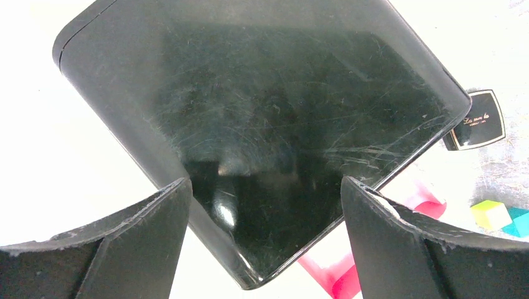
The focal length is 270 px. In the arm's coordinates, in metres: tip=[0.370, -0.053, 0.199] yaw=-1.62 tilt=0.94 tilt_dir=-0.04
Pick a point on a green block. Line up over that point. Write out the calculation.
Green block: pixel (490, 214)
Spot straight below the gripper: (265, 183)
Offset right in the picture ≈ 0.260 m
Offset up in the picture ≈ -0.049 m
Picture right, in the arm's axes = (cos(yaw), sin(yaw)) = (cos(-1.62), sin(-1.62)) = (-0.049, -0.999)
Picture up, in the arm's axes = (-sin(yaw), cos(yaw)) = (0.999, -0.049)
Move = offset right × picture right + offset up × picture up = 0.260 × (-0.049, -0.999) + (-0.049) × (0.999, -0.049) = (-0.062, -0.257) m
New position = tip + move = (0.370, -0.053) + (-0.062, -0.257) = (0.308, -0.310) m
Distance to move = √((-0.062)² + (-0.257)²) = 0.264 m
Lined up already (within 0.02 m)? 0.264 ≥ 0.02, so no
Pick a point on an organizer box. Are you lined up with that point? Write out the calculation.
Organizer box: pixel (268, 113)
Spot straight below the gripper: (265, 183)
Offset right in the picture ≈ 0.002 m
Offset up in the picture ≈ 0.039 m
Picture right, in the arm's axes = (cos(yaw), sin(yaw)) = (cos(-1.62), sin(-1.62)) = (-0.049, -0.999)
Picture up, in the arm's axes = (-sin(yaw), cos(yaw)) = (0.999, -0.049)
Move = offset right × picture right + offset up × picture up = 0.002 × (-0.049, -0.999) + 0.039 × (0.999, -0.049) = (0.039, -0.004) m
New position = tip + move = (0.370, -0.053) + (0.039, -0.004) = (0.409, -0.057) m
Distance to move = √(0.039² + (-0.004)²) = 0.039 m
Lined up (within 0.02 m)? 0.039 ≥ 0.02, so no
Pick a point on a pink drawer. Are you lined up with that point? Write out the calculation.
Pink drawer: pixel (349, 275)
Spot straight below the gripper: (265, 183)
Offset right in the picture ≈ 0.098 m
Offset up in the picture ≈ -0.124 m
Picture right, in the arm's axes = (cos(yaw), sin(yaw)) = (cos(-1.62), sin(-1.62)) = (-0.049, -0.999)
Picture up, in the arm's axes = (-sin(yaw), cos(yaw)) = (0.999, -0.049)
Move = offset right × picture right + offset up × picture up = 0.098 × (-0.049, -0.999) + (-0.124) × (0.999, -0.049) = (-0.129, -0.092) m
New position = tip + move = (0.370, -0.053) + (-0.129, -0.092) = (0.241, -0.145) m
Distance to move = √((-0.129)² + (-0.092)²) = 0.158 m
Lined up (within 0.02 m)? 0.158 ≥ 0.02, so no
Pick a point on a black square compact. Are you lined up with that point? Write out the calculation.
Black square compact: pixel (475, 120)
Spot straight below the gripper: (265, 183)
Offset right in the picture ≈ 0.247 m
Offset up in the picture ≈ 0.062 m
Picture right, in the arm's axes = (cos(yaw), sin(yaw)) = (cos(-1.62), sin(-1.62)) = (-0.049, -0.999)
Picture up, in the arm's axes = (-sin(yaw), cos(yaw)) = (0.999, -0.049)
Move = offset right × picture right + offset up × picture up = 0.247 × (-0.049, -0.999) + 0.062 × (0.999, -0.049) = (0.050, -0.250) m
New position = tip + move = (0.370, -0.053) + (0.050, -0.250) = (0.420, -0.303) m
Distance to move = √(0.050² + (-0.250)²) = 0.255 m
Lined up (within 0.02 m)? 0.255 ≥ 0.02, so no
